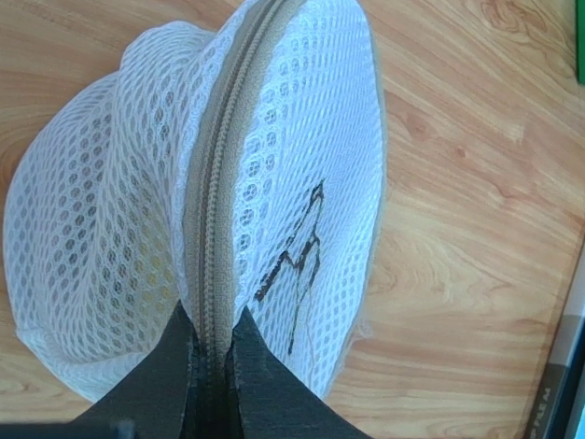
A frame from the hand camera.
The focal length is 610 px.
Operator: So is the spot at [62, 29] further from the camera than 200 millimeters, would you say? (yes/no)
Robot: yes
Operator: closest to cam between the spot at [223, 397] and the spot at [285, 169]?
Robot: the spot at [223, 397]
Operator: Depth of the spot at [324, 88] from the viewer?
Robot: 163 millimeters
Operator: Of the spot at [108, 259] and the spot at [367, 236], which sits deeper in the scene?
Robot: the spot at [367, 236]
